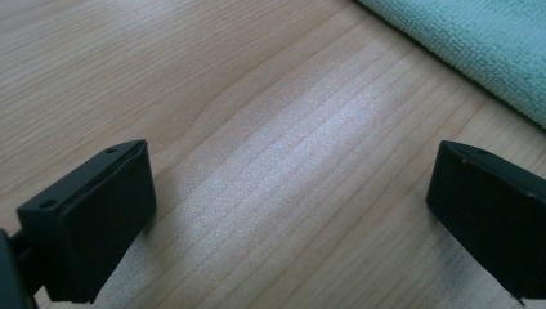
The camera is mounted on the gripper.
Operator: which of point (x=198, y=273) and point (x=350, y=50) does the camera see from farther away
Robot: Point (x=350, y=50) sits farther back.
Operator: Measured from the camera, is point (x=50, y=56) farther than point (x=498, y=229)?
Robot: Yes.
Operator: Camera-to-point (x=225, y=269) range in centimeters?
Robot: It's about 8.7 centimeters away.
Operator: distance camera point (x=36, y=160)
Answer in centimeters.
Robot: About 10.0 centimeters from the camera.
Operator: Please tell me the depth of point (x=48, y=79) as seen from the camera. Answer in centimeters.
Robot: Depth: 11.4 centimeters.
Operator: What is the true 3D distance from point (x=350, y=50) to point (x=225, y=269) in centimeters?
Robot: My estimate is 10.1 centimeters.
Operator: How much is the distance from point (x=198, y=273) to point (x=50, y=56) in centimeters?
Robot: roughly 11.2 centimeters
